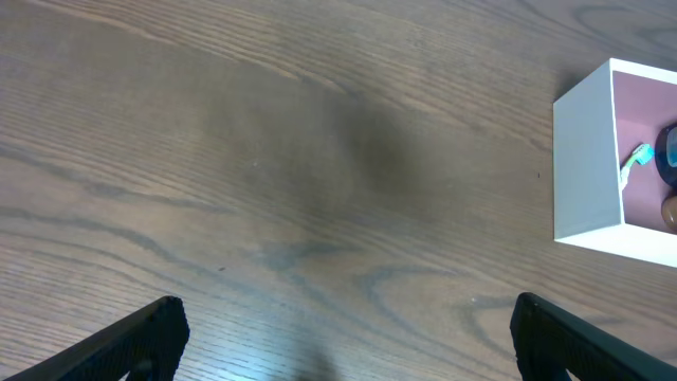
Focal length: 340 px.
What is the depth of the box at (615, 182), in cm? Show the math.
Real span ≈ 21.3 cm
Endpoints: (615, 59), (615, 253)
Apparent span = 253 - 59 = 194 px
Depth = focal length · real span / apparent span = 340 · 21.3 / 194 = 37.3 cm
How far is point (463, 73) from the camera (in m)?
0.453
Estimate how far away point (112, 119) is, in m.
0.379
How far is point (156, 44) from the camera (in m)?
0.413
